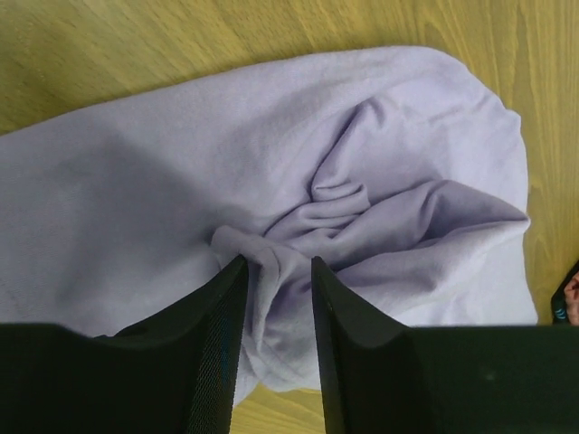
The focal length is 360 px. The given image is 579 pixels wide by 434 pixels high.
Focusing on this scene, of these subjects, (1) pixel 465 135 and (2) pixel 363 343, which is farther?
(1) pixel 465 135

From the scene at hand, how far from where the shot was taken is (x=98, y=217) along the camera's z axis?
127mm

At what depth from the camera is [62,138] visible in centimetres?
11.2

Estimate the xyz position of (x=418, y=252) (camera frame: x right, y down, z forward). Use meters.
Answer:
(0.061, 0.015, 0.170)

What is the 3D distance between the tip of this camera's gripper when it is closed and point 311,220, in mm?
33

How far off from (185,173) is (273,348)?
89mm

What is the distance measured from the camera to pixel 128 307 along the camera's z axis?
147mm

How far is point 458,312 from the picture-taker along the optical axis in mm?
310

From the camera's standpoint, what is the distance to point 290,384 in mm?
180

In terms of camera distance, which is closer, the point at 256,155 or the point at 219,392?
the point at 219,392

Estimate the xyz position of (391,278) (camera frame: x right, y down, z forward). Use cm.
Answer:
(4.7, 2.7, 16.7)

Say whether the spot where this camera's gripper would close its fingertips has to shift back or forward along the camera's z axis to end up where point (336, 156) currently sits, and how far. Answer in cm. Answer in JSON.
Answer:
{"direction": "forward", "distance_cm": 2.2}

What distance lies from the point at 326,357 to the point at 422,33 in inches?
6.82

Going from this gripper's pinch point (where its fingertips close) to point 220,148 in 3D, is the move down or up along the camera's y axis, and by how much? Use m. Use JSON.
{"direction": "up", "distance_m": 0.045}

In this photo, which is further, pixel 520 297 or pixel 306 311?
pixel 520 297

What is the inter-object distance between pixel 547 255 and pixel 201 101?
1.733ft

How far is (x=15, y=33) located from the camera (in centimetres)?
9.7

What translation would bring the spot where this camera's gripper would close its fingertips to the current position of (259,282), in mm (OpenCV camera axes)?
(-8, 9, 1)

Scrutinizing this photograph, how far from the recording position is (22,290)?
0.121 meters

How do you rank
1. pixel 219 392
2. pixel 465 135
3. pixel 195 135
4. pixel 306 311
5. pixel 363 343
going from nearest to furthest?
pixel 363 343 < pixel 219 392 < pixel 195 135 < pixel 306 311 < pixel 465 135

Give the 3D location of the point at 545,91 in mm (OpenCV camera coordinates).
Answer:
(209, -108, 289)

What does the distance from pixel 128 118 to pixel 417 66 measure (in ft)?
0.463

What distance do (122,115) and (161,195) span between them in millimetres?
32

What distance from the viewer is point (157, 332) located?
0.242ft

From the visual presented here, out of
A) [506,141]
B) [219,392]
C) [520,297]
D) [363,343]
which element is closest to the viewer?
[363,343]

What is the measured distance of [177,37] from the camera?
0.121 meters
